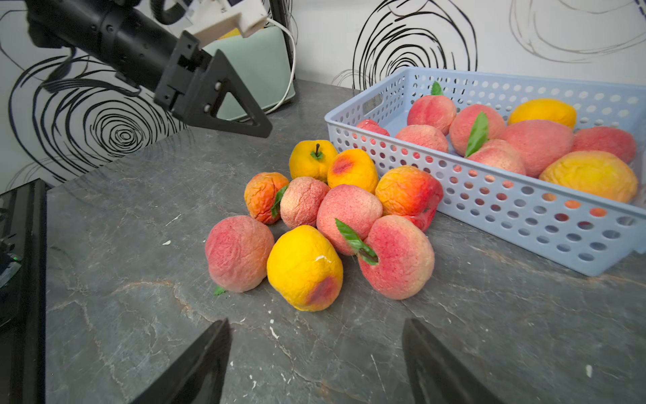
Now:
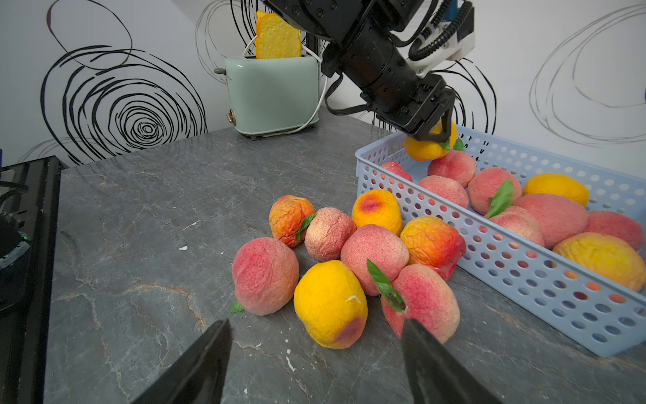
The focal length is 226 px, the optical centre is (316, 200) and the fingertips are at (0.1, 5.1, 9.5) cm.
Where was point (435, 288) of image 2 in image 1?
[403, 234]
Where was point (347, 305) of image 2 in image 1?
[315, 265]
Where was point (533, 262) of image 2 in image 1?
[511, 192]
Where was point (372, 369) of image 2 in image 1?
[354, 325]
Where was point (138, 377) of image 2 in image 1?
[130, 367]
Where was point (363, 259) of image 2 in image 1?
[333, 220]
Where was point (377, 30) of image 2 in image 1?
out of view
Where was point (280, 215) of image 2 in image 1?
[253, 193]
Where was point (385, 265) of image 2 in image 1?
[354, 221]
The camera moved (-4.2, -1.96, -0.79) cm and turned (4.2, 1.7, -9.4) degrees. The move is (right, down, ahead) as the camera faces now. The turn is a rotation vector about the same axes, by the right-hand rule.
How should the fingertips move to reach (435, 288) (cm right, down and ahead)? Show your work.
Match in image 1: (403, 234)
Lens distortion: small
With the camera's turn undone = (403, 234) rotated by (-4.2, -1.7, 9.4) degrees = (389, 264)
Parallax in x = 389 − 435 = -46 px
Pixels from centre = 389 − 316 = 73 px
Depth = (focal length × move right − pixels from centre × move ahead) / parallax = (226 × (-4.2) − 73 × (-0.79)) / (-46) = (-949.2 − (-57.67)) / (-46) = -891.53 / (-46) = 19.4 cm
Right of the camera ≈ 10.2 cm
Down from the camera ≈ 7.0 cm
From the fingertips = (right, down, depth) − fingertips = (10.2, 7.0, 19.4) − (0.1, 5.1, 9.5) = (10.1, 1.9, 9.9) cm
Between the fingers? no
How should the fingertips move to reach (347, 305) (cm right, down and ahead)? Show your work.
Match in image 1: (315, 265)
Lens distortion: small
With the camera's turn undone = (315, 265) rotated by (-4.2, -1.7, 9.4) degrees = (296, 282)
Parallax in x = 296 − 347 = -51 px
Pixels from centre = 296 − 316 = -20 px
Depth = (focal length × move right − pixels from centre × move ahead) / parallax = (226 × (-4.2) − (-20) × (-0.79)) / (-51) = (-949.2 − 15.8) / (-51) = -965 / (-51) = 18.9 cm
Right of the camera ≈ 2.6 cm
Down from the camera ≈ 8.1 cm
From the fingertips = (right, down, depth) − fingertips = (2.6, 8.1, 18.9) − (0.1, 5.1, 9.5) = (2.5, 3.0, 9.4) cm
Between the fingers? no
